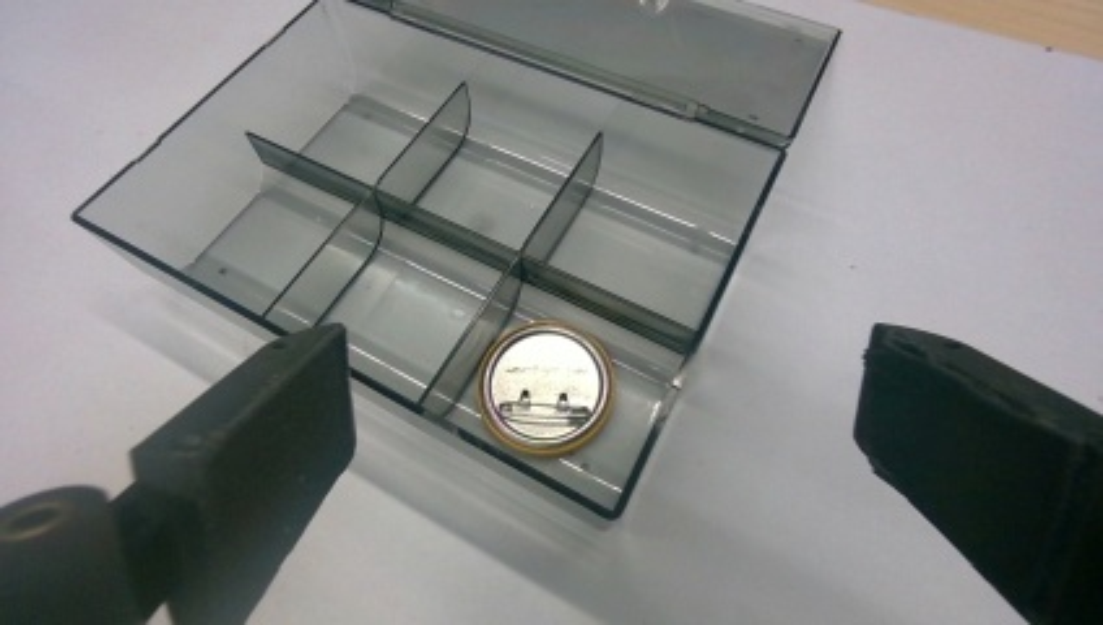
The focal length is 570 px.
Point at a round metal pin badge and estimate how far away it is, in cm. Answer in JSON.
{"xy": [544, 371], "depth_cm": 18.5}
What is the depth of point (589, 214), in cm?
21.5
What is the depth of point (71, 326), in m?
0.201
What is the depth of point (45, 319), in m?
0.203
